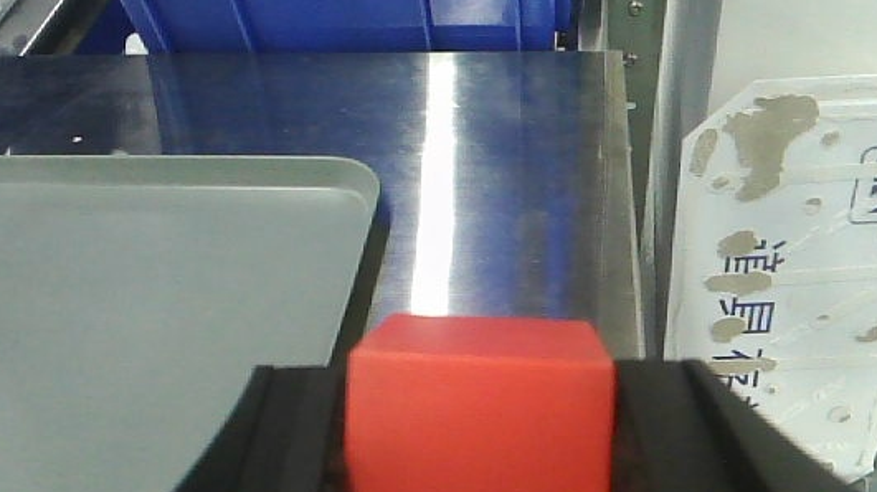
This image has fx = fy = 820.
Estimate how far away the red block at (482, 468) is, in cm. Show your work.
Actual span ~ 3.2 cm
Opposite edges: (347, 465), (608, 472)
Apparent span = sqrt((608 - 347)**2 + (472 - 465)**2) = 261 px
Depth = focal length * actual span / apparent span = 820 * 3.2 / 261 = 10.1 cm
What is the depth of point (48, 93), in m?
0.575
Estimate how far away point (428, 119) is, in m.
0.510
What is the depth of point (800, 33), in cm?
75.2
